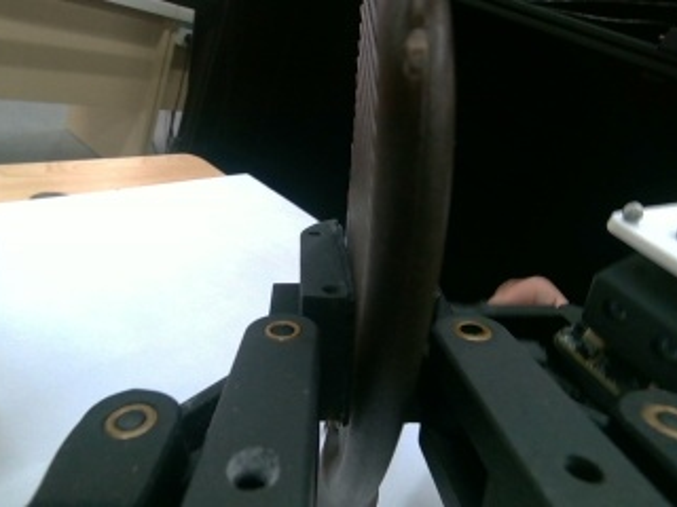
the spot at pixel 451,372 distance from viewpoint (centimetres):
7
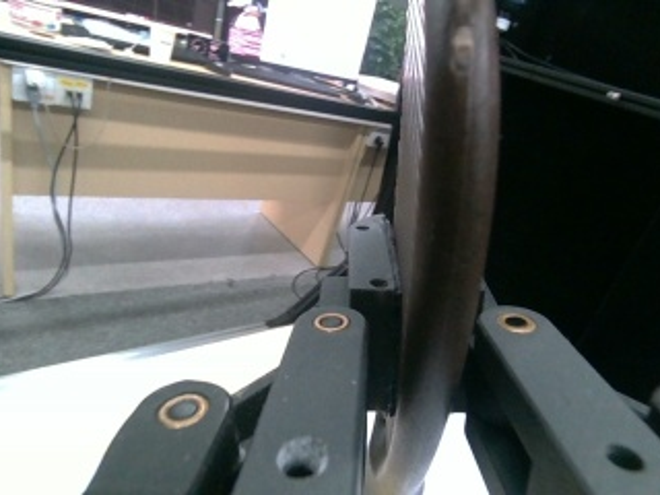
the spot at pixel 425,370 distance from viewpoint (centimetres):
7
